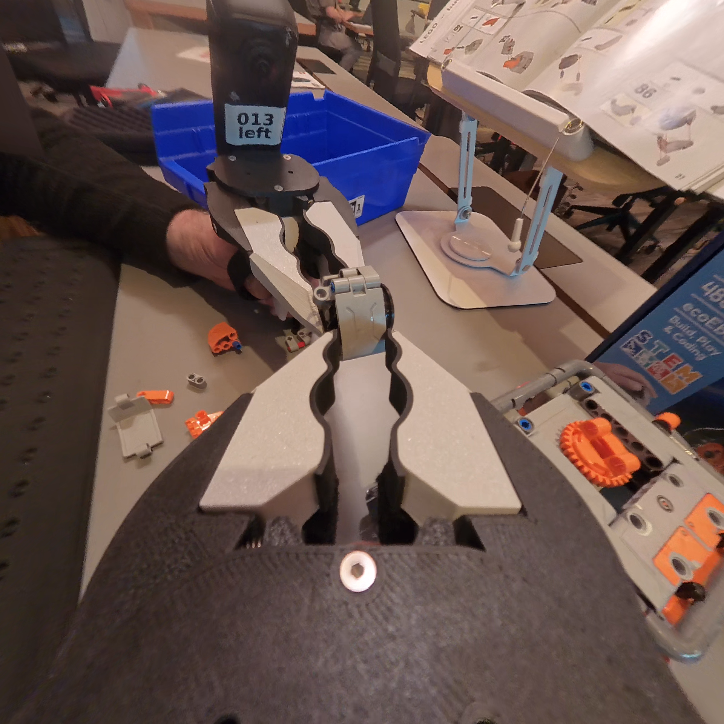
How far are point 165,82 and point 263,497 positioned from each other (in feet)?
3.832

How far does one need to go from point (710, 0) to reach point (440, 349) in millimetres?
304

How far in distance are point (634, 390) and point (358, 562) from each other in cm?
29.9

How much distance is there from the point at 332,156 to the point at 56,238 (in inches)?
16.70

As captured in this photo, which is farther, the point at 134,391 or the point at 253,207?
the point at 134,391

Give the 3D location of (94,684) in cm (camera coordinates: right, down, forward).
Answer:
(-3.4, 4.1, 3.8)

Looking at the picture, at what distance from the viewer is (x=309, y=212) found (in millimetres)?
208

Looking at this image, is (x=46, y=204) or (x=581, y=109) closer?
(x=581, y=109)

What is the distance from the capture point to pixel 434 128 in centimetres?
97.2

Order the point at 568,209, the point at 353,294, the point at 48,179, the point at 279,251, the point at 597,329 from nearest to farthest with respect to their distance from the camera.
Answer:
the point at 353,294, the point at 279,251, the point at 48,179, the point at 597,329, the point at 568,209

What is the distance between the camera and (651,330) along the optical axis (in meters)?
0.228

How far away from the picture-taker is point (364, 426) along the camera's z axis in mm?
252

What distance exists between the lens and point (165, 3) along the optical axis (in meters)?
1.201

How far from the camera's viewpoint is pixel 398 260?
1.330 ft

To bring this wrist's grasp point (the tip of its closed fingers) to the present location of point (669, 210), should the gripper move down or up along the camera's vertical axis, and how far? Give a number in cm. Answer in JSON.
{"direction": "up", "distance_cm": 72.9}

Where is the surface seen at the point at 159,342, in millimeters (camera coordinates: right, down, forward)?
(-184, -18, 276)

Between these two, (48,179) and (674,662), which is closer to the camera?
(674,662)

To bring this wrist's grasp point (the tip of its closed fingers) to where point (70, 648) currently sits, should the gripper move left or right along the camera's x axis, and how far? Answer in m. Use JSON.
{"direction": "left", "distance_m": 0.043}

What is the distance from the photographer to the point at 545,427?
14.3cm

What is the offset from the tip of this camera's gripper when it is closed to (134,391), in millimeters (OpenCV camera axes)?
(-183, 38, 92)

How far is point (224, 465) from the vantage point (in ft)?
0.232

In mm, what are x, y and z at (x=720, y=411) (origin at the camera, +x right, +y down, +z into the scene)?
(240, 34, 204)

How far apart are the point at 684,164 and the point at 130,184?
44.0 centimetres

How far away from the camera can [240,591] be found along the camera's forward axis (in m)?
0.047

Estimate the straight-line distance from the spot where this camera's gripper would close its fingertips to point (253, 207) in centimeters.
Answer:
13.1

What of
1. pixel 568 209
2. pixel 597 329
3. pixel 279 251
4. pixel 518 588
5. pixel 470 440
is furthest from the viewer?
pixel 568 209

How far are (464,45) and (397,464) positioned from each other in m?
0.487
